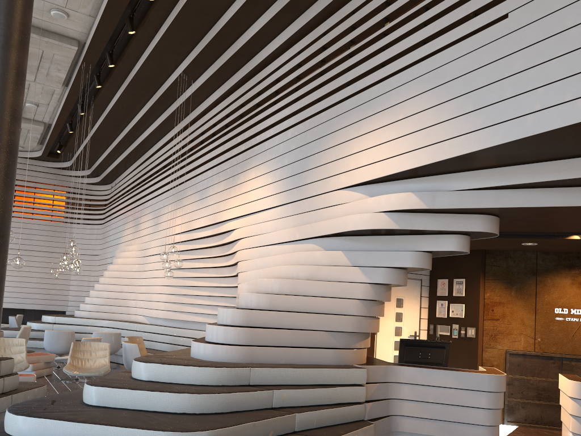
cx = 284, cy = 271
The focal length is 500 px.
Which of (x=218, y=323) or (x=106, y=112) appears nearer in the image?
(x=218, y=323)

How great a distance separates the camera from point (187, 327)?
1064cm

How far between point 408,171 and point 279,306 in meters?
1.92

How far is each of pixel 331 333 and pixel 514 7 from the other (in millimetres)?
3355

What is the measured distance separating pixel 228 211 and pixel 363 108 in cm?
345

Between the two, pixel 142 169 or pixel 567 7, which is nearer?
pixel 567 7

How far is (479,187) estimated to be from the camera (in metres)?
4.67

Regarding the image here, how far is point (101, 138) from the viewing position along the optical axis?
13631mm

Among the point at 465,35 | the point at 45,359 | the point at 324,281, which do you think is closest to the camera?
the point at 465,35

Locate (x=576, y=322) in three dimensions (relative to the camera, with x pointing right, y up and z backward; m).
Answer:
(4.15, -0.72, -7.11)

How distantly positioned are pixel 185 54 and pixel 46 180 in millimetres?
10644

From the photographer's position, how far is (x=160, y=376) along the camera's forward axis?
4494 mm

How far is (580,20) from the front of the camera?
3527 millimetres

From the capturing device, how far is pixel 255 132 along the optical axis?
7747 millimetres

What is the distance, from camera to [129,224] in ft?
45.8

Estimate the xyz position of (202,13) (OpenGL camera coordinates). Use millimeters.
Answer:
(-1222, 3853, -7468)

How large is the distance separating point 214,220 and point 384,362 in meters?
4.28

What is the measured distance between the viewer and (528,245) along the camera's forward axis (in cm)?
682

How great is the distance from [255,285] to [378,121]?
2315 millimetres

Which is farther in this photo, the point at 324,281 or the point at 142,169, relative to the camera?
the point at 142,169

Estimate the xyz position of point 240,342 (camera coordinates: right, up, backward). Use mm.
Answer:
(-442, -696, -4983)

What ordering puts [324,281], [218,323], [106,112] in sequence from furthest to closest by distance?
[106,112], [324,281], [218,323]

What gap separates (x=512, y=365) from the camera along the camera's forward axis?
728 centimetres
